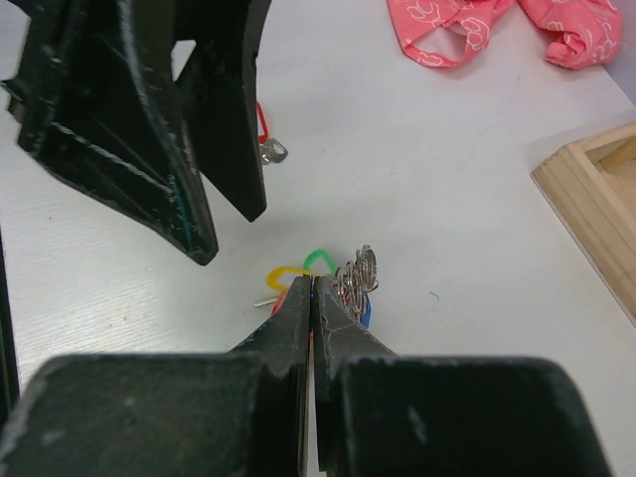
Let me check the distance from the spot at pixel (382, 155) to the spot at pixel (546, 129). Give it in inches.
8.4 inches.
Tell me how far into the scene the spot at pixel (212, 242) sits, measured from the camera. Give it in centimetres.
16.5 centimetres.
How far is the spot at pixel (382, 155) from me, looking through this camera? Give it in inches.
15.0 inches.
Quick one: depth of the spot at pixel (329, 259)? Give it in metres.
0.317 metres.
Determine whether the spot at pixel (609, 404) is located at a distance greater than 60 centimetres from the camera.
No.
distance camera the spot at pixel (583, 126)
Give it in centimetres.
45.6 centimetres.
